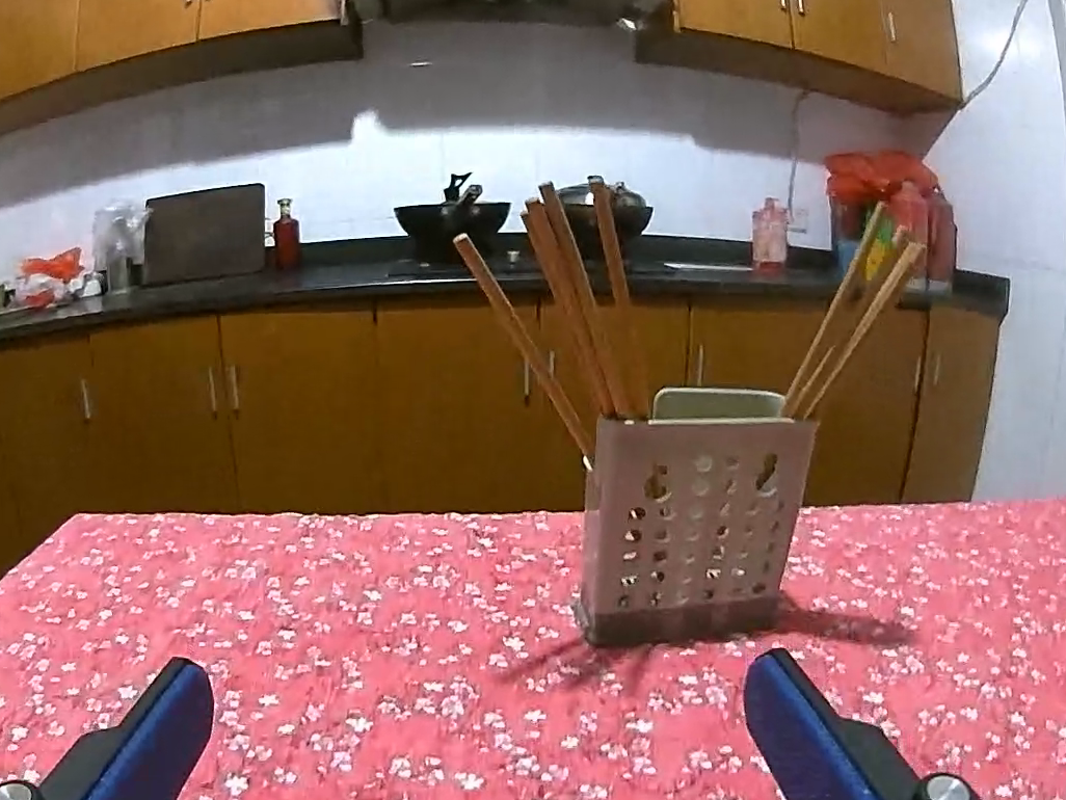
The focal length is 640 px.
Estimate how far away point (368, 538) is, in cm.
50.9
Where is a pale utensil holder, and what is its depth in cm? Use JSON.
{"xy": [691, 506], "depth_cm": 34.5}
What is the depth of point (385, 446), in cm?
154.3
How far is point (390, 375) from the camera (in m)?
1.480
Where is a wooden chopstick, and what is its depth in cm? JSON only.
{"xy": [894, 281], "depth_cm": 27.5}
